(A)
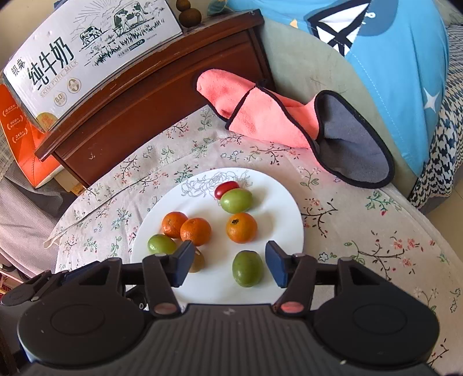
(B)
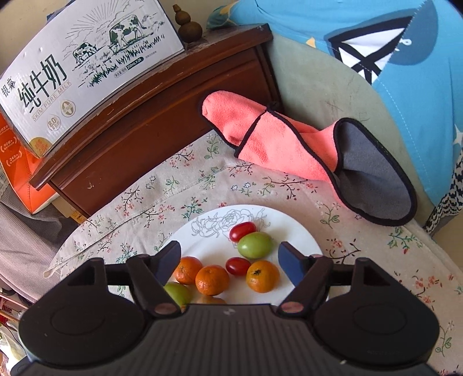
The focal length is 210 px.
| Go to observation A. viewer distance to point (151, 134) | 0.388m. |
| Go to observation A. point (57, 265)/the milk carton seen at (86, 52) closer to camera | The milk carton seen at (86, 52). |
